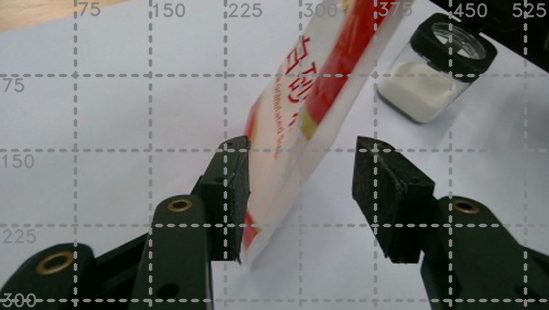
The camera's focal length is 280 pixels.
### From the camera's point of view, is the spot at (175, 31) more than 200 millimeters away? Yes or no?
Yes.

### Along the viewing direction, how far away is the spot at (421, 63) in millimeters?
Depth: 267 millimeters.

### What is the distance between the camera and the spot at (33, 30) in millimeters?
Close to 256 millimeters.

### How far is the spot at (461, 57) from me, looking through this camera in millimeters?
I'd estimate 247 millimeters.

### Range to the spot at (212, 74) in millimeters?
Approximately 279 millimeters.

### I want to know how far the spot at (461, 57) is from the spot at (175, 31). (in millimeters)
Around 281 millimeters.

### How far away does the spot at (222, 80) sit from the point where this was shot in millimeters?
Somewhere near 277 millimeters.

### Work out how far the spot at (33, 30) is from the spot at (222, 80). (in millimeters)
Close to 176 millimeters.

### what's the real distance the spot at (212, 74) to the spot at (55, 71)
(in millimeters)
Close to 133 millimeters.

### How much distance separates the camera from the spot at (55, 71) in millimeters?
Roughly 238 millimeters from the viewpoint.

